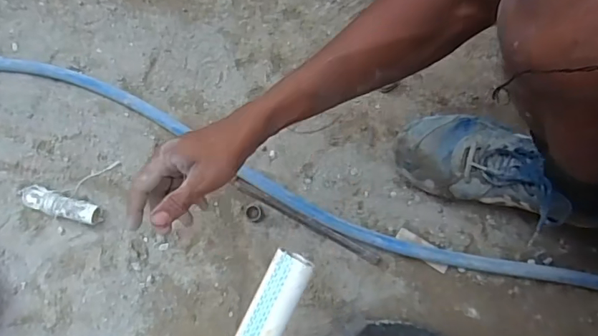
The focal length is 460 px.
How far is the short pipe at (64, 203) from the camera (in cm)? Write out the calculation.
Opposite edges: (20, 193), (99, 219)
True size ~ 11.2 cm
Apparent size = sqrt((99 - 20)**2 + (219 - 193)**2) = 83 px
Distance = focal length * true size / apparent size = 460 * 11.2 / 83 = 62.1 cm
